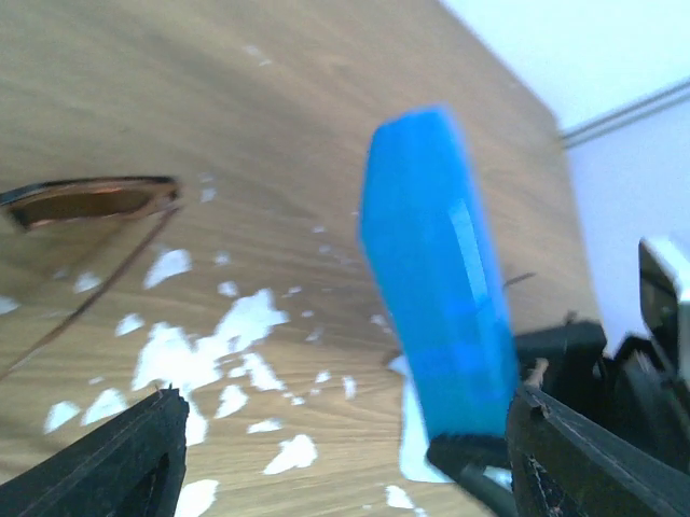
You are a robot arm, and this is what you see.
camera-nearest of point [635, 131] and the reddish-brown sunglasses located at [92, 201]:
reddish-brown sunglasses located at [92, 201]
